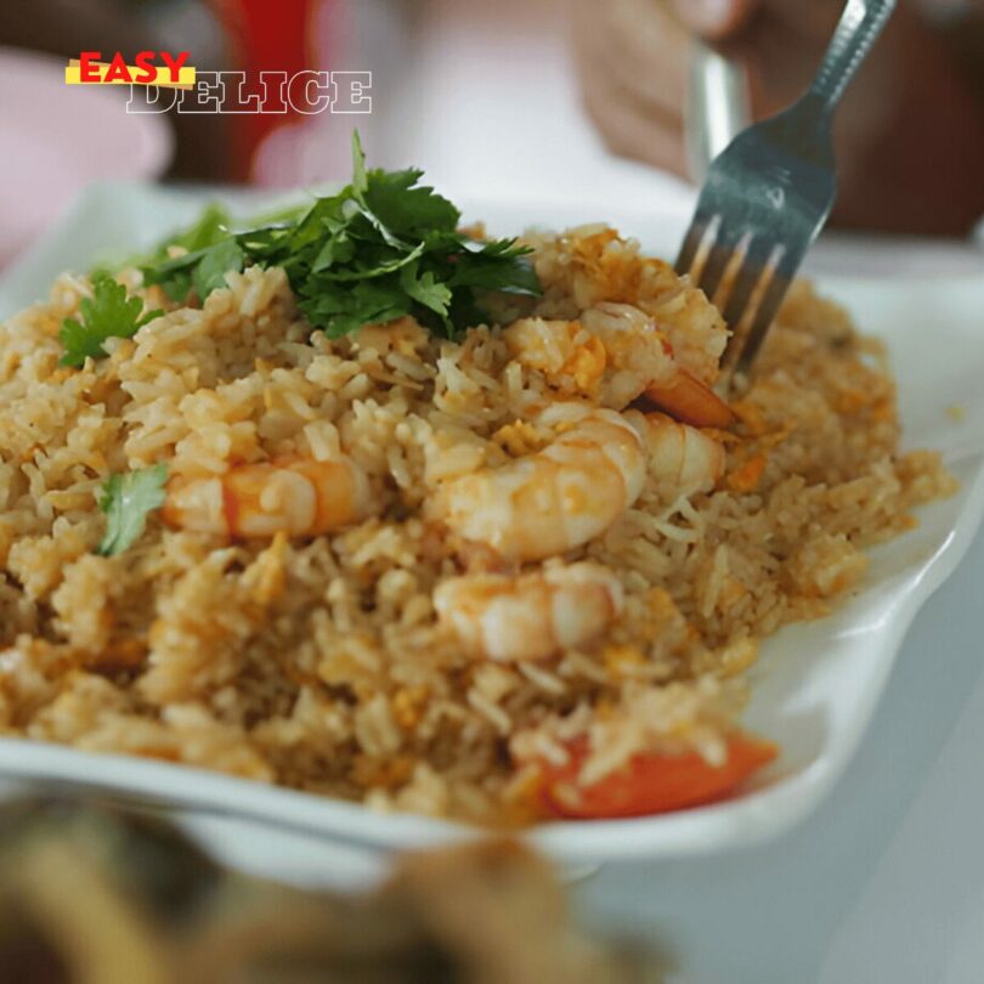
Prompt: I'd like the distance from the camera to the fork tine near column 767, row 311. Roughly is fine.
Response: 41 cm

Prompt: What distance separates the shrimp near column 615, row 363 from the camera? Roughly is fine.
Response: 35 cm

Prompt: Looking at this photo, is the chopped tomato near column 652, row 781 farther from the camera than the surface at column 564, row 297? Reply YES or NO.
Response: NO

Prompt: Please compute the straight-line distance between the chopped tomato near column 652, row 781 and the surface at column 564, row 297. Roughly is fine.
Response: 11 cm

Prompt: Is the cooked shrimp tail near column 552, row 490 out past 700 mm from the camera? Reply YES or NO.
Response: NO

